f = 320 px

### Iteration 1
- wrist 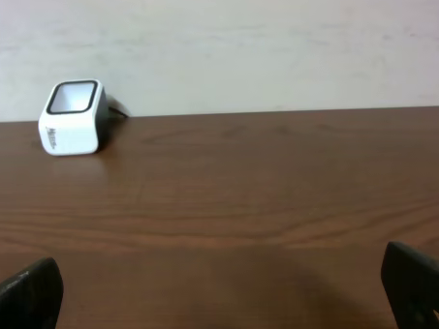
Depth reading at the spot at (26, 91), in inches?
about 23.2 inches


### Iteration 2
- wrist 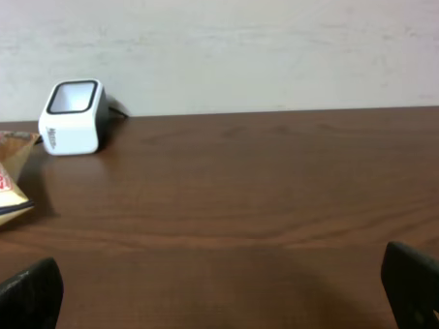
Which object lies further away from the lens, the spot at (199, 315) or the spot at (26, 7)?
the spot at (26, 7)


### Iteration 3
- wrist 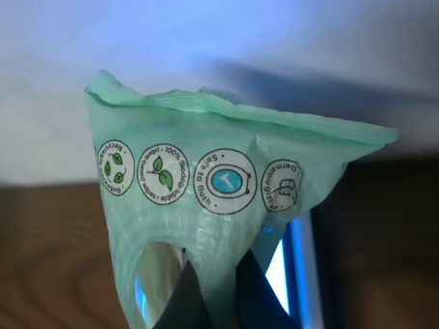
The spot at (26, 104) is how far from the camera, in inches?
about 8.4 inches

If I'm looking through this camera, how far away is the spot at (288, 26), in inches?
about 5.0 inches

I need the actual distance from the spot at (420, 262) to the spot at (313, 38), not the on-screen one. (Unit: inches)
about 5.8 inches

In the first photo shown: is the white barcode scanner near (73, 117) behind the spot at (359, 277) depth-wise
yes

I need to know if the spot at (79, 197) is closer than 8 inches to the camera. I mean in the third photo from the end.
no

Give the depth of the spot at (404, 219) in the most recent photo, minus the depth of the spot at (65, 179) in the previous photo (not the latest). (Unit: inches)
-9.3 inches

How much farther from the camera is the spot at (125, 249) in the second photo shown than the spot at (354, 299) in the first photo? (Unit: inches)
2.3 inches

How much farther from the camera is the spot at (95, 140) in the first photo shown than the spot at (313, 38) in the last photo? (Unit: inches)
13.8 inches

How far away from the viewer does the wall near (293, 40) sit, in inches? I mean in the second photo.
about 21.2 inches

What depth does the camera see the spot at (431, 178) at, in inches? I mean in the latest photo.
about 8.0 inches

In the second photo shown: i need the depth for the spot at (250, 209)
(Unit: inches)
about 14.3 inches

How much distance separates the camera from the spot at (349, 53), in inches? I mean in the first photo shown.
about 21.6 inches

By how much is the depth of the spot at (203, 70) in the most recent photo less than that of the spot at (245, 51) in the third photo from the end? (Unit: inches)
15.3 inches

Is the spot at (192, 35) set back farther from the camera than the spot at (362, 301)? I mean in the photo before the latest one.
yes

